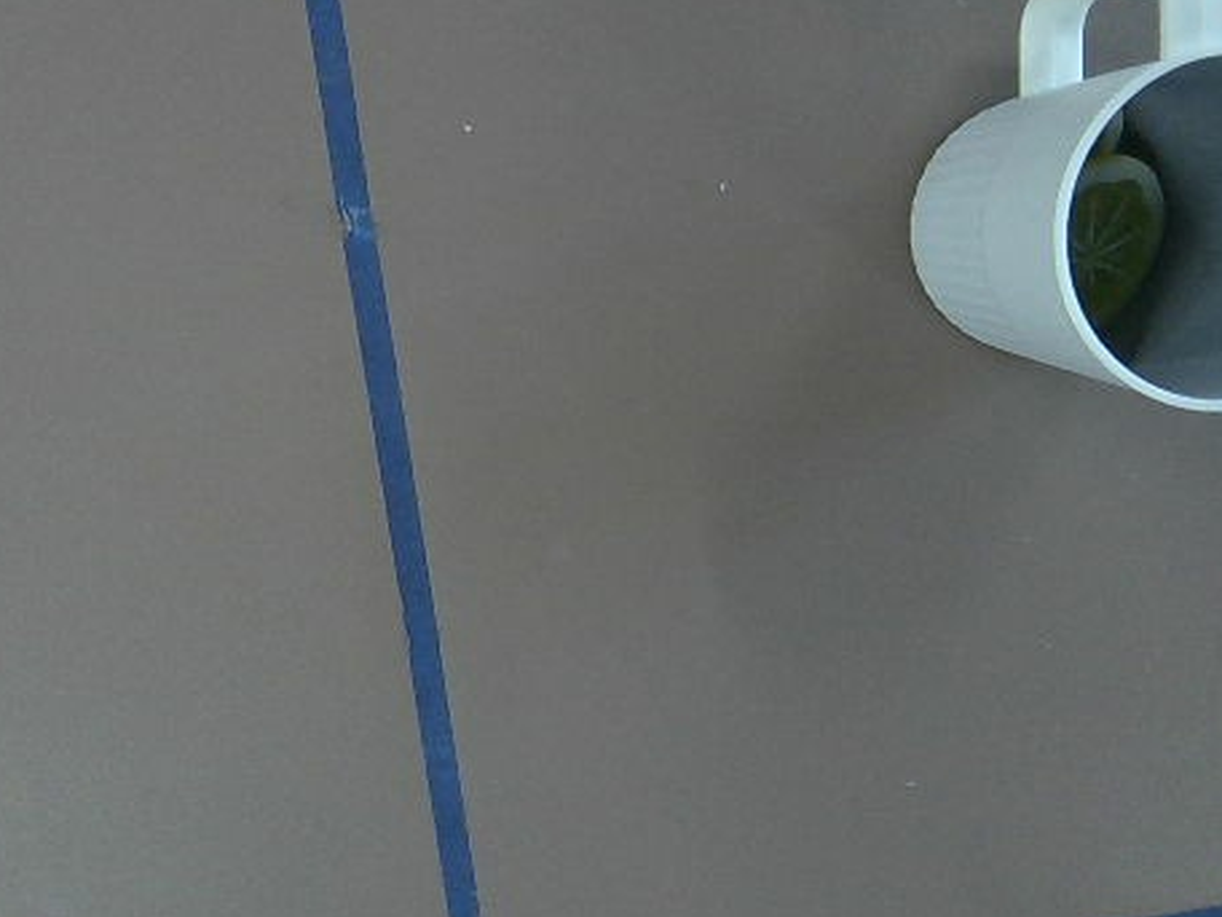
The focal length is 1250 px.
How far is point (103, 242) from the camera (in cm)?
36.9
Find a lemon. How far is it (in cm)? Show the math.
Position in the image: (1116, 221)
Edge pixels: (1107, 324), (1123, 155)
Span in the image = sqrt((1123 - 1107)**2 + (324 - 155)**2) = 170 px
True span ~ 5.0 cm
Depth = focal length * true span / span in the image = 1250 * 5.0 / 170 = 36.8 cm
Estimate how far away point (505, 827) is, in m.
0.389
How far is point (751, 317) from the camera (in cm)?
37.8
